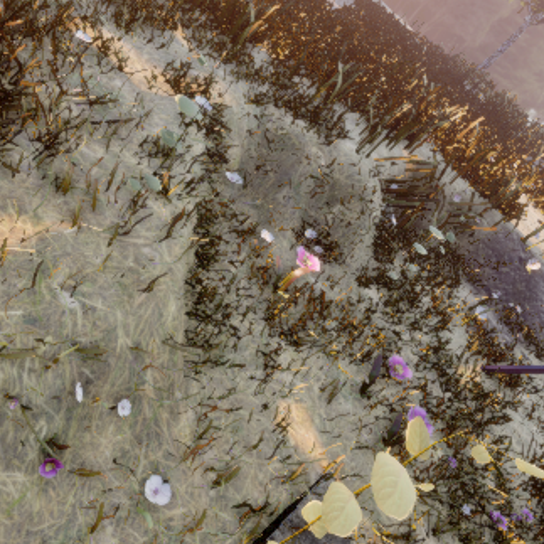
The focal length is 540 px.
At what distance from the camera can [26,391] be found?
3329 millimetres

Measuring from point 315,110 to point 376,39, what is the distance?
12401 mm

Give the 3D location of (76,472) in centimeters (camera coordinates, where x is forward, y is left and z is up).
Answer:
(396, 147, -149)

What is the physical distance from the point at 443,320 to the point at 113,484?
265 inches

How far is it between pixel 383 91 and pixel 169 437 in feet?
42.3

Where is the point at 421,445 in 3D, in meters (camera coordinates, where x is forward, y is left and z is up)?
(3.93, -1.02, -1.20)

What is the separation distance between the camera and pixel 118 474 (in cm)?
427

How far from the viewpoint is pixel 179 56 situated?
8.20m

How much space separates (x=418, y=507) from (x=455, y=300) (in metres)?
5.76

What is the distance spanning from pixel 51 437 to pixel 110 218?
1928 mm

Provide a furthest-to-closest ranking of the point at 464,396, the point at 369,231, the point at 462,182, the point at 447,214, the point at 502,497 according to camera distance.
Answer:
the point at 462,182 > the point at 447,214 > the point at 369,231 > the point at 464,396 > the point at 502,497

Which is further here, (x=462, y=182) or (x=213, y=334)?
(x=462, y=182)

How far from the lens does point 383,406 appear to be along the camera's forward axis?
7.32 m

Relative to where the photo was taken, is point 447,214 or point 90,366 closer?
point 90,366

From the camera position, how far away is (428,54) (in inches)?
1132

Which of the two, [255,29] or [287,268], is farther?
[255,29]

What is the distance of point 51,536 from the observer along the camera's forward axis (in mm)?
3742

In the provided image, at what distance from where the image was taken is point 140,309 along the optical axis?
4215mm

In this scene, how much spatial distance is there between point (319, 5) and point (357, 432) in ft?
52.7

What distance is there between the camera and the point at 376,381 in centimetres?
762

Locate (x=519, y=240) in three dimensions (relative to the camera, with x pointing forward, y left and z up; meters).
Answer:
(13.53, -5.82, 0.80)

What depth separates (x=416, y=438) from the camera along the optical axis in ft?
12.9

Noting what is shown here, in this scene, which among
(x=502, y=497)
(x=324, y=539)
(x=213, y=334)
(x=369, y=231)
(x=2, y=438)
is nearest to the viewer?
(x=2, y=438)
